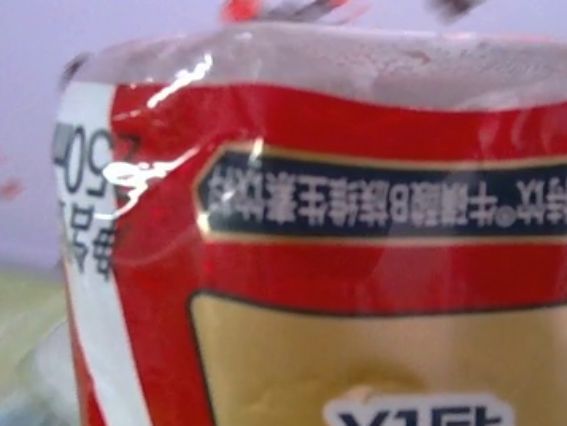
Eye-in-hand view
1. Give me the direct distance from pixel <46, 69> to pixel <24, 239>. Use cm. Digits only.
23.0
2. Tell me the distance from the camera to pixel <94, 337>. Use cm. Digits only.
6.0
3. From where the camera stands, is pixel <559, 210> or pixel <442, 27> closer?
pixel <559, 210>
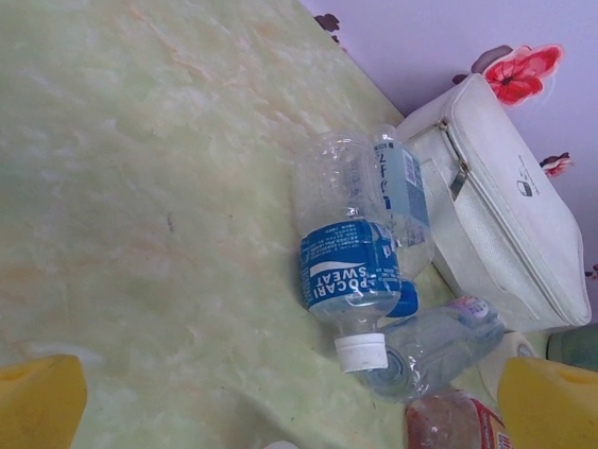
4. Give me the direct distance from pixel <577, 286> to pixel <207, 299>. Use cm. Digits only.
39.1
5. Tell me the distance from the camera to pixel <577, 286>. Use cm. Digits only.
43.4
6. From where the camera stands, is pixel <571, 415> or pixel <207, 299> closer?
pixel <571, 415>
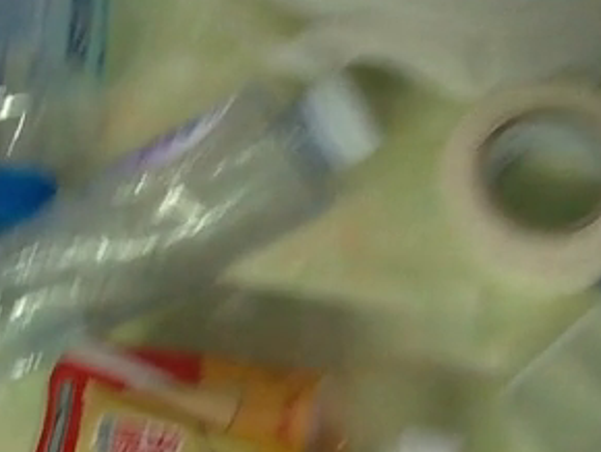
7. Give me the direct distance from pixel <195, 245> to pixel <25, 334>. Use cm. Digits only.
7.0
8. Tell me the distance from the camera to pixel <593, 189>. Use cm. Digits only.
28.1
9. From where the camera stands, is pixel <148, 108> or pixel <483, 54> closer?
pixel <483, 54>
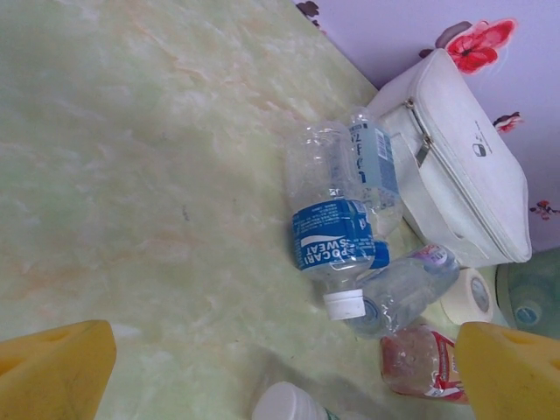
10. Give me the direct distance from pixel <138, 259> to pixel <194, 57>. Use cm. Digits only.
18.8
11. Tell me the distance from the camera to pixel <468, 77>. Use cm. Digits only.
51.6
12. From where the camera stands, is pixel <440, 72> or pixel <178, 270> closer?
pixel <178, 270>
